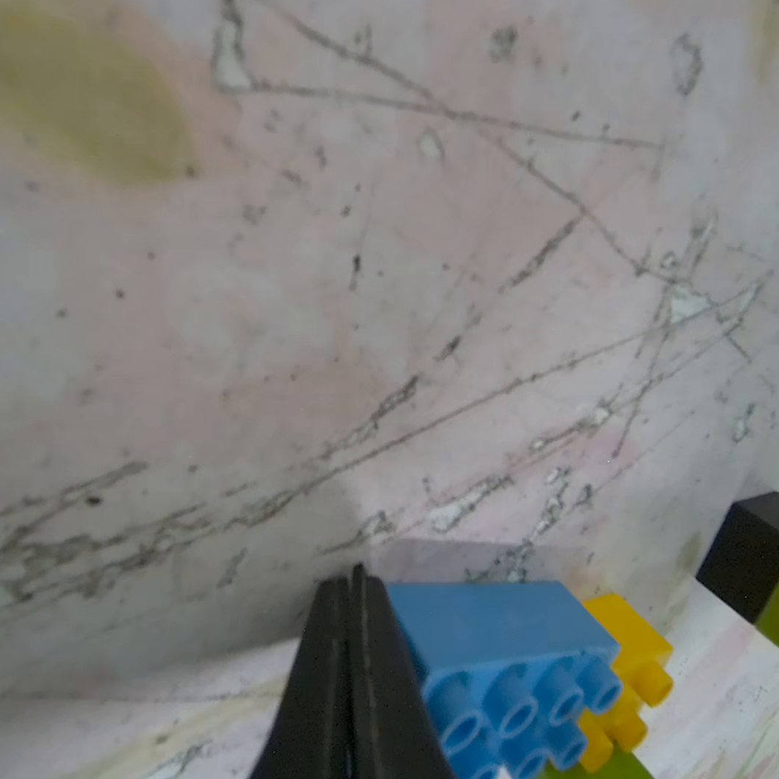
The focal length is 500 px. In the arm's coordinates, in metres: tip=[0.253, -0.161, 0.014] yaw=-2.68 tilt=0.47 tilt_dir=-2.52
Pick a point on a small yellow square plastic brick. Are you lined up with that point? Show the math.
Small yellow square plastic brick: at (617, 729)
Where the gripper would land: (344, 600)
Gap right in the picture ≈ 0.067 m
Gap up in the picture ≈ -0.056 m
Picture right, in the arm's axes = (cos(yaw), sin(yaw)) = (cos(-2.68), sin(-2.68)) = (-0.895, -0.445)
Picture up, in the arm's axes = (-sin(yaw), cos(yaw)) = (0.445, -0.895)
Move = gap right × picture right + gap up × picture up = 0.067 × (-0.895, -0.445) + (-0.056) × (0.445, -0.895) = (-0.085, 0.020) m
Target = tip + move = (0.253, -0.161) + (-0.085, 0.020) = (0.168, -0.141) m
Distance to move = √((-0.085)² + 0.020²) = 0.087 m
Lined up (within 0.02 m)? 0.087 ≥ 0.02, so no
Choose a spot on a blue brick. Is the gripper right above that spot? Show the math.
Blue brick: at (514, 651)
Where the gripper would land: (344, 600)
Gap right in the picture ≈ 0.027 m
Gap up in the picture ≈ -0.007 m
Picture right, in the arm's axes = (cos(yaw), sin(yaw)) = (cos(-2.68), sin(-2.68)) = (-0.895, -0.445)
Picture up, in the arm's axes = (-sin(yaw), cos(yaw)) = (0.445, -0.895)
Move = gap right × picture right + gap up × picture up = 0.027 × (-0.895, -0.445) + (-0.007) × (0.445, -0.895) = (-0.027, -0.006) m
Target = tip + move = (0.253, -0.161) + (-0.027, -0.006) = (0.226, -0.167) m
Distance to move = √((-0.027)² + (-0.006)²) = 0.028 m
Lined up (within 0.02 m)? 0.028 ≥ 0.02, so no
